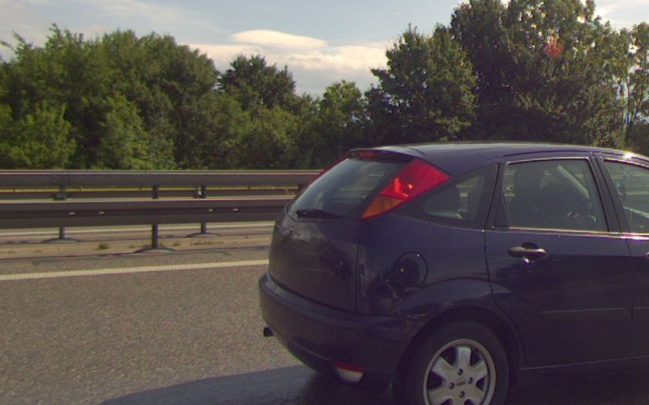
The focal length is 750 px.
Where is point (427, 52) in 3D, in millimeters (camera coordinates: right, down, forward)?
(5538, -7833, 40073)

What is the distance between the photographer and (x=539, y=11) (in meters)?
46.4

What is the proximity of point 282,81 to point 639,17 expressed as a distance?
3738 centimetres

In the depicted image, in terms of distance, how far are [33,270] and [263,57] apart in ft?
225

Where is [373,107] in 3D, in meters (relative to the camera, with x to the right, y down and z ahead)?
(2.66, -4.85, 39.85)

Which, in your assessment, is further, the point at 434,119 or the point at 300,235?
the point at 434,119

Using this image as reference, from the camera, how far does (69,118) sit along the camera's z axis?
5674cm

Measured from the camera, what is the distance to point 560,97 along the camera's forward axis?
41058 millimetres

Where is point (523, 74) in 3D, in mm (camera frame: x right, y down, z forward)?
(11113, -6862, 40705)

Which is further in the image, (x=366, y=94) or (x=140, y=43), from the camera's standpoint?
(x=140, y=43)

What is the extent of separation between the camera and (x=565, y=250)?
153 inches

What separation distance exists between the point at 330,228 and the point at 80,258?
6.46 m

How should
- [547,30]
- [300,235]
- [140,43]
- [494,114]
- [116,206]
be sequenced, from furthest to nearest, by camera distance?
[140,43] > [547,30] > [494,114] > [116,206] > [300,235]

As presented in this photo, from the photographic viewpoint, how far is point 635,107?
47.7 metres

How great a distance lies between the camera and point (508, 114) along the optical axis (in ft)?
137

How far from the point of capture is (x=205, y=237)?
4.25 metres

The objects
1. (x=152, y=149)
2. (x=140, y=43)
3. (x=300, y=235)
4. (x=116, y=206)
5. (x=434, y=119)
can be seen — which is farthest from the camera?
(x=140, y=43)

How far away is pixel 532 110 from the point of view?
4017 cm

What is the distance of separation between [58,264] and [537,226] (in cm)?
640

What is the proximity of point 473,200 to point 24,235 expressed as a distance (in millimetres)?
8583

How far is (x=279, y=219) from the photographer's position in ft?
11.9

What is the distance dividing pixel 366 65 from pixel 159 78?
22498mm

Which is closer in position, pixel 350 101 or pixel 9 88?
pixel 350 101
